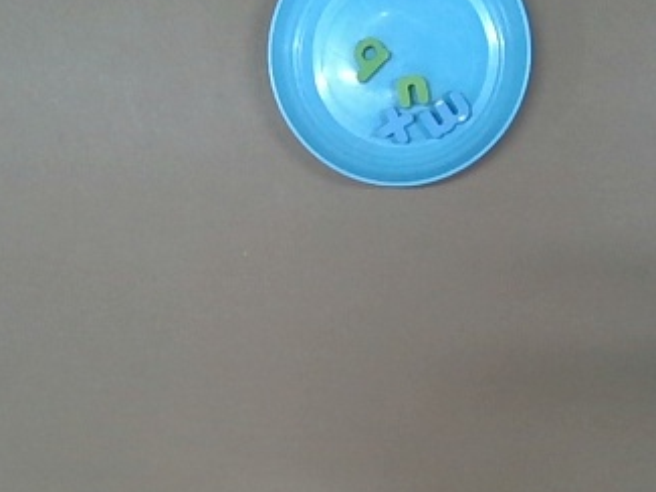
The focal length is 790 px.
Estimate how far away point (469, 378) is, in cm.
65.1
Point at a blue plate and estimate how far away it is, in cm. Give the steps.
Position in the image: (400, 47)
Endpoints: (269, 51), (529, 51)
Size in the image = 529 - 269 = 260 px
True size ≈ 19.8 cm
Distance from the camera = focal length × true size / size in the image = 790 × 19.8 / 260 = 60.2 cm
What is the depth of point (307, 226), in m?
0.64
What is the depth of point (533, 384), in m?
0.65
